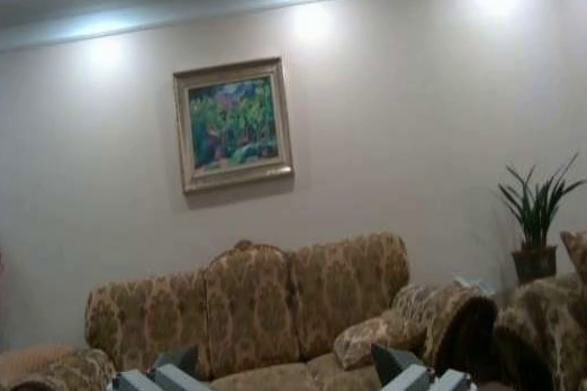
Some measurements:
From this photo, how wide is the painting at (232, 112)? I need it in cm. My estimate is 77.6cm.
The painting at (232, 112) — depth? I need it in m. Roughly 2.653m.
